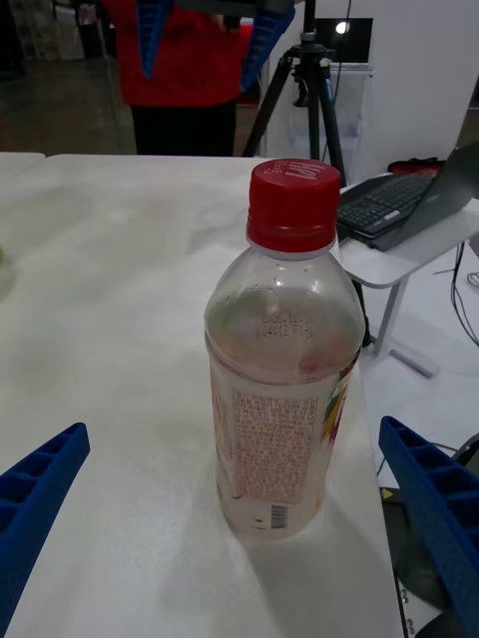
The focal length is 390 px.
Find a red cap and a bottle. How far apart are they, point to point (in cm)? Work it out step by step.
Red cap: pixel (283, 204), depth ~ 12.3 cm
Bottle: pixel (283, 340), depth ~ 14.0 cm
Gap in the image plane ~ 4.3 cm
Depth gap = 14.0 - 12.3 = 1.7 cm
Straight-line distance = sqrt(gap in the image plane**2 + depth gap**2) = sqrt(4.3**2 + 1.7**2) = 4.6 cm
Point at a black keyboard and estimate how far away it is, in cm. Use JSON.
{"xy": [373, 206], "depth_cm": 95.5}
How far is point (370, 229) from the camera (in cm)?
87.2
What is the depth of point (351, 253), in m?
0.86
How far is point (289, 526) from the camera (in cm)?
22.6
